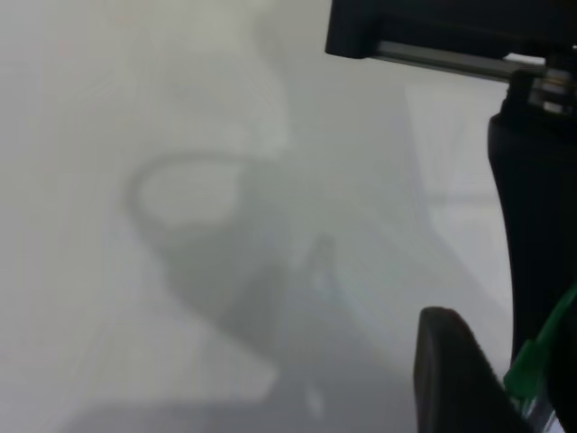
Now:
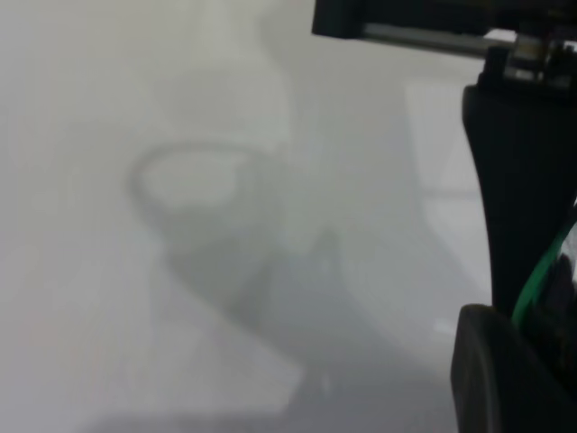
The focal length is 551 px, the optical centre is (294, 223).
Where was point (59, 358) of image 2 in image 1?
[34, 357]
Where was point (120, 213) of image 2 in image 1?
[96, 209]
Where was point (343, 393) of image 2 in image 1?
[323, 390]
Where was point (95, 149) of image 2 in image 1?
[70, 144]
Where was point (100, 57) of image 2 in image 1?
[76, 50]
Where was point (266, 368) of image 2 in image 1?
[245, 365]
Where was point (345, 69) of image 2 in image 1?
[326, 63]
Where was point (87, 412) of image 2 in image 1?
[62, 412]
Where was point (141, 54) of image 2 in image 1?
[119, 47]
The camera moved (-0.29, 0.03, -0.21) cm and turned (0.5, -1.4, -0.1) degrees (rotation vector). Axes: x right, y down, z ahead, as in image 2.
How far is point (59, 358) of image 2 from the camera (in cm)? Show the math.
Match in image 1: (34, 357)
Lens distortion: small
With the camera's turn undone = (34, 357) rotated by (-0.5, 1.4, 0.1) degrees = (50, 360)
Parallax in x = 50 - 59 = -9 px, too small to triangulate
Depth ≈ 22.0 cm
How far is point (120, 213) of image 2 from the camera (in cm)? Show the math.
Match in image 1: (96, 209)
Lens distortion: small
With the camera's turn undone = (96, 209) rotated by (-0.5, 1.4, 0.1) degrees = (111, 214)
Parallax in x = 111 - 120 = -9 px, too small to triangulate
Depth ≈ 25.1 cm
